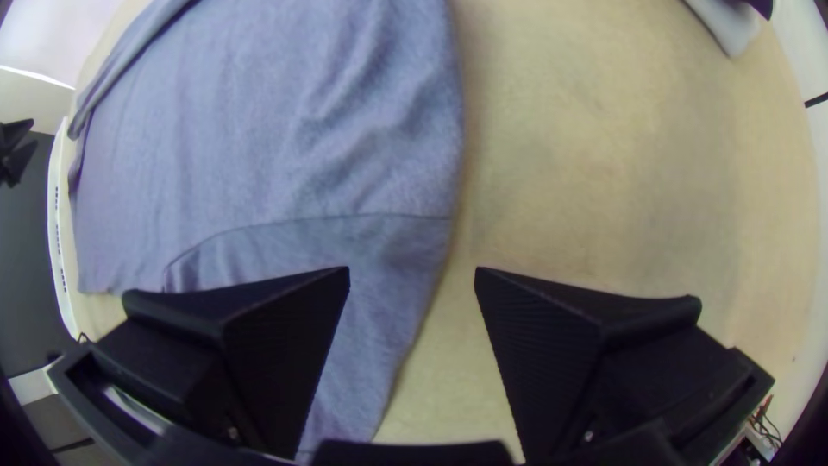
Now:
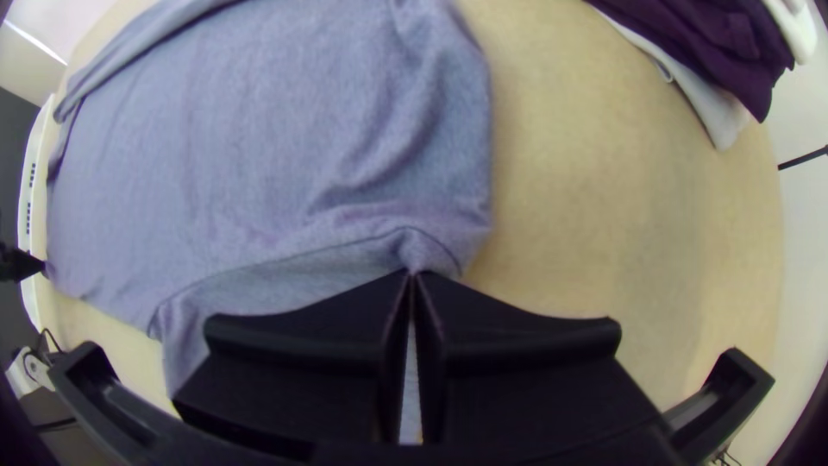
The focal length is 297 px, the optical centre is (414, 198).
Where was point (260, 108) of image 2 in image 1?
[240, 70]
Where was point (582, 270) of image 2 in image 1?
[587, 190]
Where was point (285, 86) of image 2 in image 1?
[261, 45]
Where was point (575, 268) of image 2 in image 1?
[579, 188]
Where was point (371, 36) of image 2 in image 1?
out of view
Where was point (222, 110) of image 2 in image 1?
[208, 80]
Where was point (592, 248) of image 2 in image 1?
[596, 163]
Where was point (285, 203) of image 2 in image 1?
[264, 151]
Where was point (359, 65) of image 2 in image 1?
[325, 10]
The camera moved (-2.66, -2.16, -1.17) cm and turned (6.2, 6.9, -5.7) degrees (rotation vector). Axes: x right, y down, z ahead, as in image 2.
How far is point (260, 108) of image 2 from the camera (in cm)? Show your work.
Same point in image 1: (240, 70)
Lens distortion: too large to triangulate
Depth by eye ≈ 15.8 cm
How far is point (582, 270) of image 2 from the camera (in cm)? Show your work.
Same point in image 1: (587, 190)
Lens distortion: too large to triangulate
Depth by eye ≈ 13.4 cm
